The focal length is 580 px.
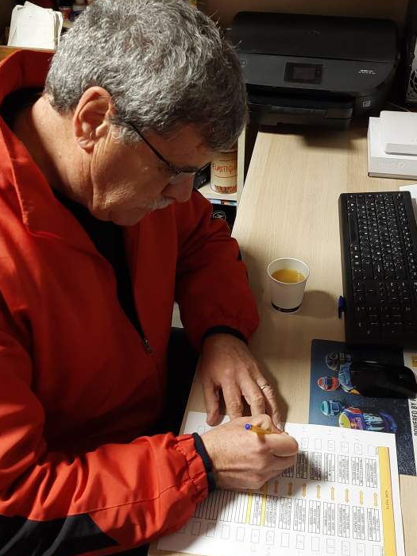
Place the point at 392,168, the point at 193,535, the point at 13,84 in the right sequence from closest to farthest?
the point at 193,535, the point at 13,84, the point at 392,168

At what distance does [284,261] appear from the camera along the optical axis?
1144mm

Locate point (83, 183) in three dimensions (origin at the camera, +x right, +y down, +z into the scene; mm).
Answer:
(-194, -149, 900)

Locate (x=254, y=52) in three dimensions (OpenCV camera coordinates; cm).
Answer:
(13, -64, 161)

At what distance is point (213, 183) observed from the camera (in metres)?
1.91

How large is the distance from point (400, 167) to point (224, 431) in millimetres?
935

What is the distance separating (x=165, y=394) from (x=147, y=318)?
0.25m

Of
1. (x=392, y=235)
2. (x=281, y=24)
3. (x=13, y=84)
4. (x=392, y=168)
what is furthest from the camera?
(x=281, y=24)

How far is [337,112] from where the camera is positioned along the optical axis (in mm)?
1559

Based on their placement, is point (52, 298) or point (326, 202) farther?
point (326, 202)

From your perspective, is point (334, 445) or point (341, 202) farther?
point (341, 202)

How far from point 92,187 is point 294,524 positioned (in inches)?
22.4

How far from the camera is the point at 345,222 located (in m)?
1.31

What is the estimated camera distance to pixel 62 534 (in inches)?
30.8

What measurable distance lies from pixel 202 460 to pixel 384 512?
0.26 m

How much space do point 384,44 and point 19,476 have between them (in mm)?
1469

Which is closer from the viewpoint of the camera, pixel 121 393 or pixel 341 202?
pixel 121 393

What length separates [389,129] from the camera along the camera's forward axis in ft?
5.00

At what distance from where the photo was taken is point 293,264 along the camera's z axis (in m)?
1.14

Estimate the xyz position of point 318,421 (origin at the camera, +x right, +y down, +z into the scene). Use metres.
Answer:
(0.17, 0.23, 0.91)

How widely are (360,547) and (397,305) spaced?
0.47 m

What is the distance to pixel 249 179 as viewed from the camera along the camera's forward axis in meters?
1.49

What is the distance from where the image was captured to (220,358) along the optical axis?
0.99 m
